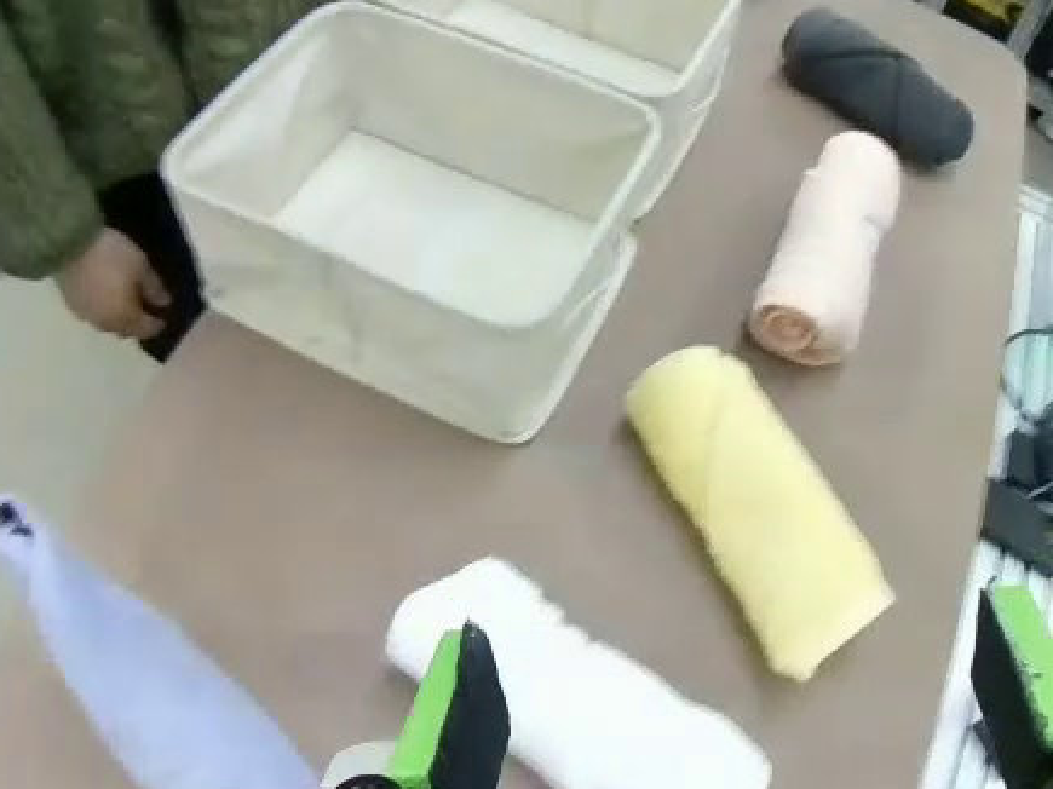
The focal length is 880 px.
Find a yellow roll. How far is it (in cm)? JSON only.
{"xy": [795, 560], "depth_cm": 51.0}
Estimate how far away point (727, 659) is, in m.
0.545
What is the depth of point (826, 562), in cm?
50.7
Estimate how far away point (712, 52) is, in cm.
67.0
